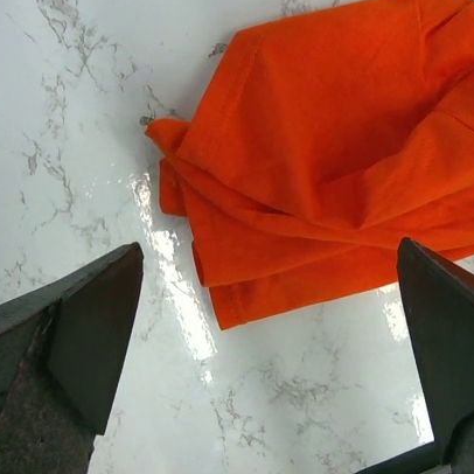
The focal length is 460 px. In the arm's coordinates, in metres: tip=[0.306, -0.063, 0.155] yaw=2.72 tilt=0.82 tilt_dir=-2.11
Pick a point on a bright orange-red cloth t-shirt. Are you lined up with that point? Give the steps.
Bright orange-red cloth t-shirt: at (431, 114)
Where the gripper would land if lowered vertically: (245, 215)
Error right in the picture ≈ 0.104 m
Error up in the picture ≈ 0.056 m
Picture right, in the arm's axes = (cos(yaw), sin(yaw)) = (cos(2.72), sin(2.72)) = (-0.912, 0.409)
Picture up, in the arm's axes = (-sin(yaw), cos(yaw)) = (-0.409, -0.912)
Move = error right × picture right + error up × picture up = 0.104 × (-0.912, 0.409) + 0.056 × (-0.409, -0.912) = (-0.118, -0.009) m
Goal = tip + move = (0.306, -0.063) + (-0.118, -0.009) = (0.188, -0.072) m
Length of the move = √((-0.118)² + (-0.009)²) = 0.118 m
Lined up (within 0.02 m)? 0.118 ≥ 0.02, so no
